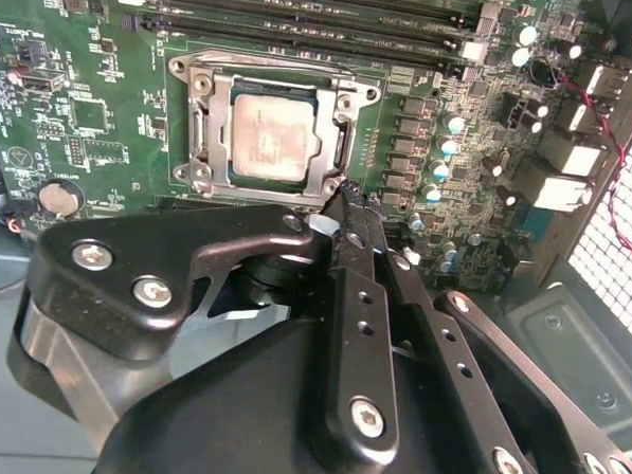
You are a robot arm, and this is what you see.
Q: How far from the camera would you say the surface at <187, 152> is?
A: About 0.224m.
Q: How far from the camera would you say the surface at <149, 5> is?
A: About 0.178m.
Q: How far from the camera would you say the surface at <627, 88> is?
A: About 0.190m.
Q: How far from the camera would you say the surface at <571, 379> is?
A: About 0.183m.
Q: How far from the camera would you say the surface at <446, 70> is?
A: About 0.195m.
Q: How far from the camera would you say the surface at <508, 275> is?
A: About 0.258m.
